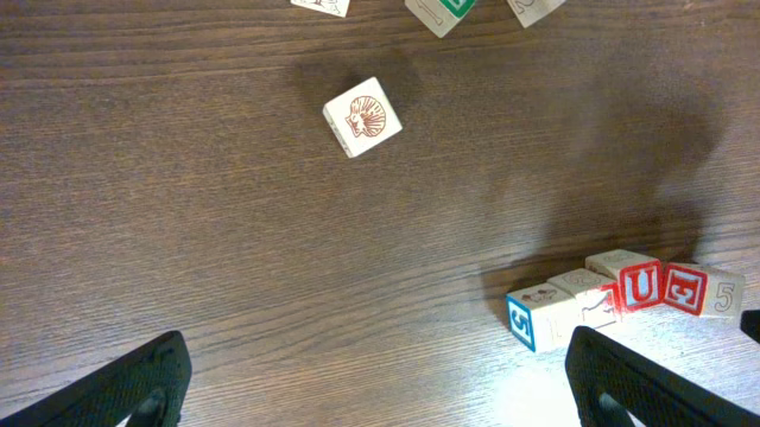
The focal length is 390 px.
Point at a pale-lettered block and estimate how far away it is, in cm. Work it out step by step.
Position in the image: (542, 307)
Edges: (511, 325), (578, 309)
Size in pixels = √((578 − 511)² + (325 − 309)²) = 69 px
Physical size ≈ 4.1 cm
Distance = focal length × physical size / size in pixels = 390 × 4.1 / 69 = 23.2 cm
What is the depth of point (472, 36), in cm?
23.2
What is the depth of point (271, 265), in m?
0.226
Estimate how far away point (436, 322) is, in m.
0.250
